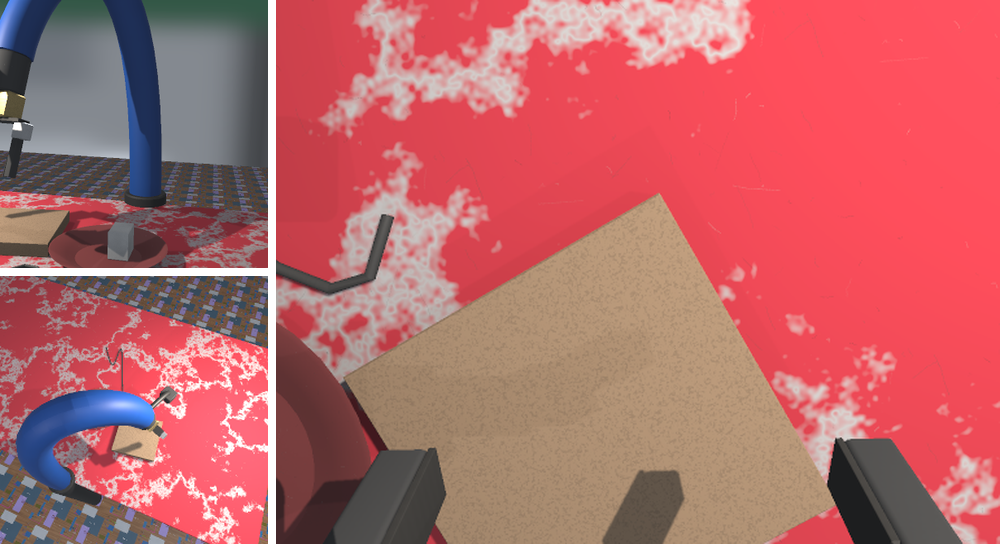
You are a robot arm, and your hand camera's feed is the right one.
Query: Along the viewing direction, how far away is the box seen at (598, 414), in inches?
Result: Around 8.2 inches.
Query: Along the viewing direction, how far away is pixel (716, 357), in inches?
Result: Around 8.1 inches.
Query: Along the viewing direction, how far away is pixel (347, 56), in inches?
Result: Around 8.5 inches.
